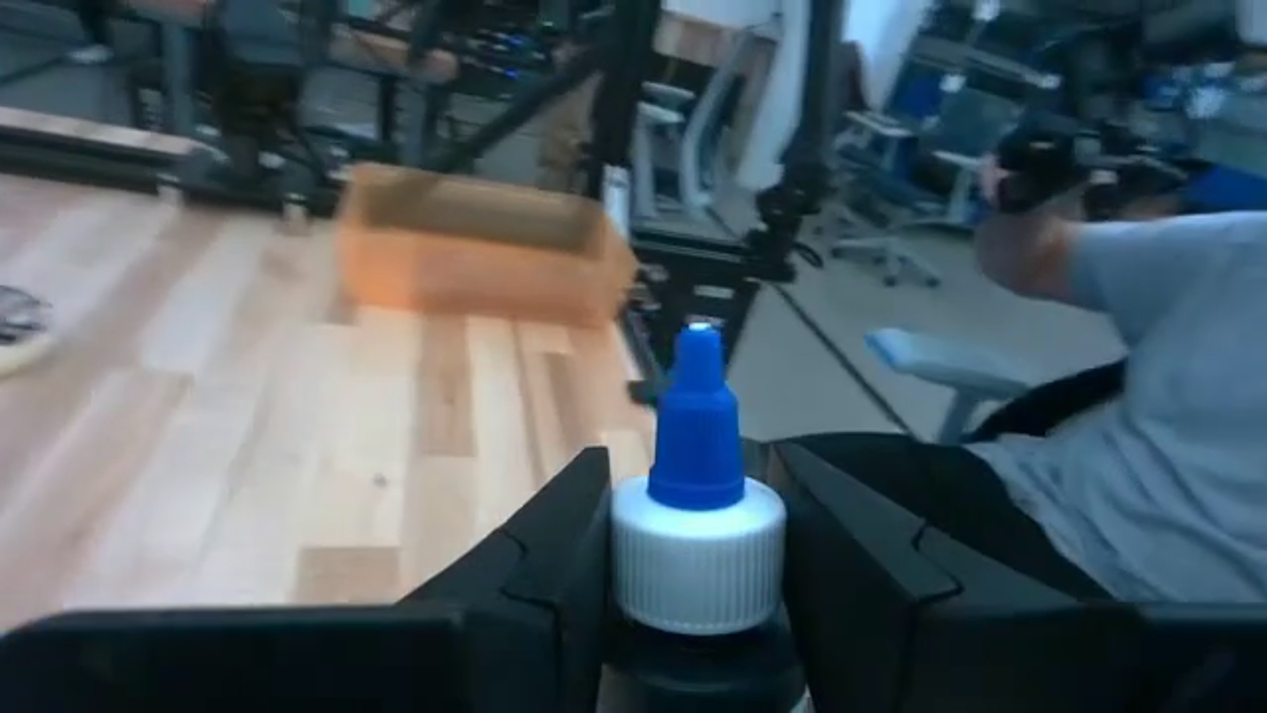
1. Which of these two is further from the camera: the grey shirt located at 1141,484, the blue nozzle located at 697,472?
The grey shirt
